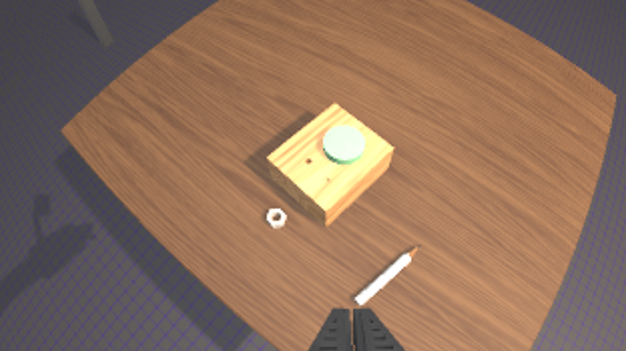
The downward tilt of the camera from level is 61 degrees.
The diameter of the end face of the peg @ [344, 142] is 0.046 m.
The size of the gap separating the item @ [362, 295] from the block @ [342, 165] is 0.082 m.
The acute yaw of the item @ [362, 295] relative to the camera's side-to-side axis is 40 degrees.
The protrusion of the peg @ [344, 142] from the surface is 0.011 m.
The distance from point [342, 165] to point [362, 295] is 0.141 m.
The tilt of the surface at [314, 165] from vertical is 88 degrees.
